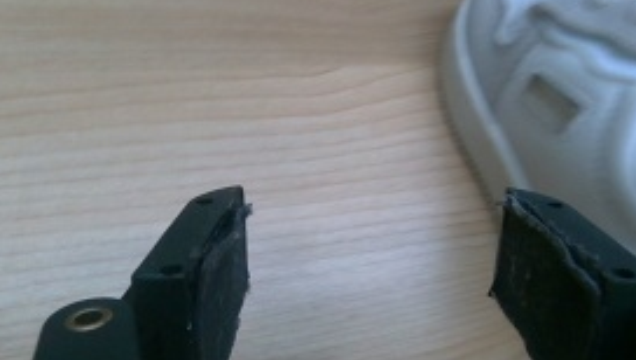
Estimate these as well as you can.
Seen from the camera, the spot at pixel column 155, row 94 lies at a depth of 17 centimeters.
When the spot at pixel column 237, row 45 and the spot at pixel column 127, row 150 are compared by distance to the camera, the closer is the spot at pixel column 127, row 150.
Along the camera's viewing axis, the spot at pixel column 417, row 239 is 16 centimeters out.
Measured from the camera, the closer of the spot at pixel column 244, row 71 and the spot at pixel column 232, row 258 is the spot at pixel column 232, row 258.
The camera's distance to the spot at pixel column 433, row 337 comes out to 14 centimeters.
